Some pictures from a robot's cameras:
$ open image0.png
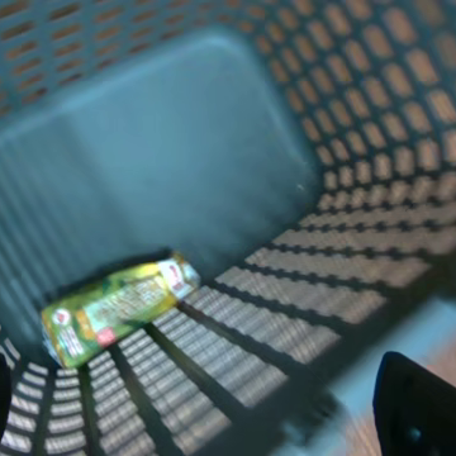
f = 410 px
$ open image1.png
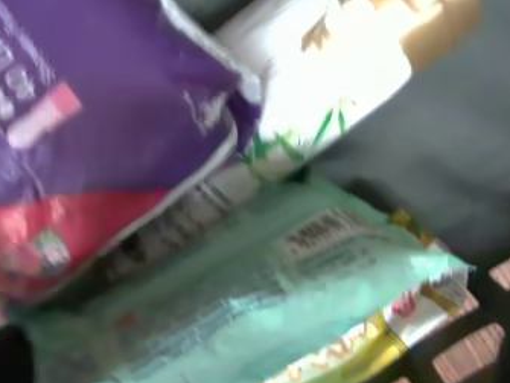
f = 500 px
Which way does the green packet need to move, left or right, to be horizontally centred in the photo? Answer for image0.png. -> right
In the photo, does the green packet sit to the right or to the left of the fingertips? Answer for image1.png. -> left
